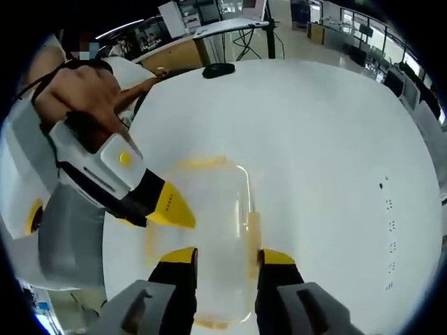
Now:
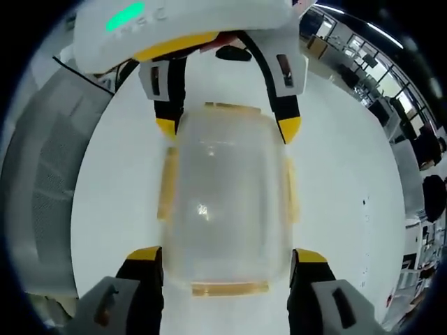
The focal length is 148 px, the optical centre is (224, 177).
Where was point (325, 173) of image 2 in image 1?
[318, 161]
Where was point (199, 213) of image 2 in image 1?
hidden
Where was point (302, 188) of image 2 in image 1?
[287, 183]
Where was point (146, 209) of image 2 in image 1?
hidden
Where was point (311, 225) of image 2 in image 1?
[302, 221]
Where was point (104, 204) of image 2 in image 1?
hidden
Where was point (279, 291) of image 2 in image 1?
hidden
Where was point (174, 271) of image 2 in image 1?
hidden
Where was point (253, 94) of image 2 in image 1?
[235, 103]
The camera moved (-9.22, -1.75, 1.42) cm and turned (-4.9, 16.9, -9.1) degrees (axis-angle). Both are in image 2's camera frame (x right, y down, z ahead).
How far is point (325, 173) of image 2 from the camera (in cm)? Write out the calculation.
Match in image 1: (318, 161)
Lens distortion: too large to triangulate
Depth ~ 22.6 cm
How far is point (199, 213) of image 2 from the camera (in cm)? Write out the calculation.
Match in image 1: hidden, so can't triangulate
Depth ~ 16.7 cm
